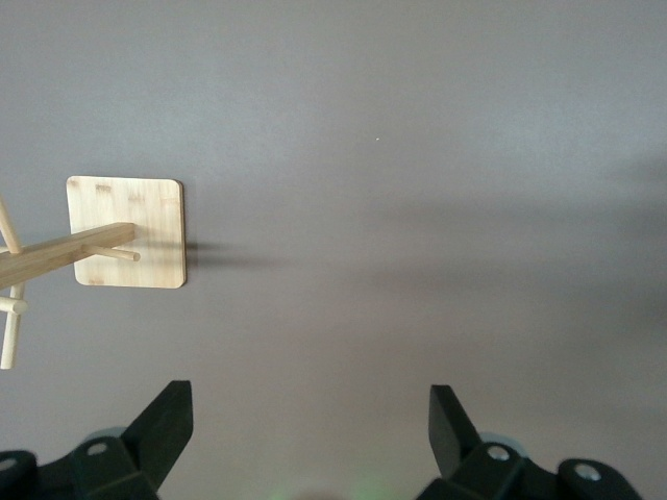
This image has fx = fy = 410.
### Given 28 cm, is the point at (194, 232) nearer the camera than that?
No

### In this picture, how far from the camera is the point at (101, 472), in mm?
94 mm

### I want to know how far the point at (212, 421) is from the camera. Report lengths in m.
0.660 m

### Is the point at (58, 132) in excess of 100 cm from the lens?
No

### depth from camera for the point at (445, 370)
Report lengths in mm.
648 mm

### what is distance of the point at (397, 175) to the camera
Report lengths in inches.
22.9 in

